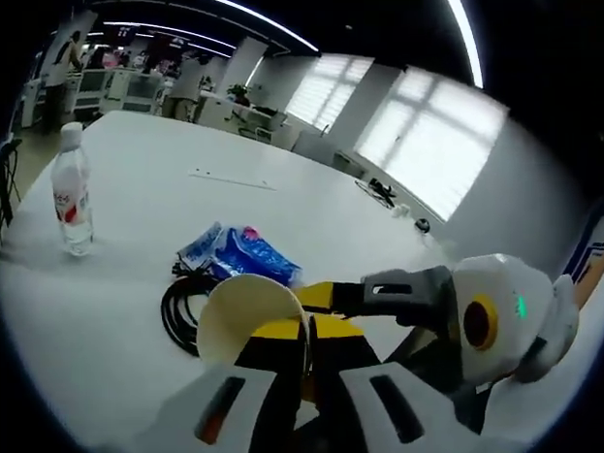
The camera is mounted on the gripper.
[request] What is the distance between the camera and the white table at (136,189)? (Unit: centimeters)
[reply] The white table at (136,189) appears at a camera distance of 32.3 cm.
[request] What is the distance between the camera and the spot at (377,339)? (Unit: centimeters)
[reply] The spot at (377,339) appears at a camera distance of 33.2 cm.
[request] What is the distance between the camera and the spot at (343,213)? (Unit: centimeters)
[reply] The spot at (343,213) appears at a camera distance of 81.1 cm.
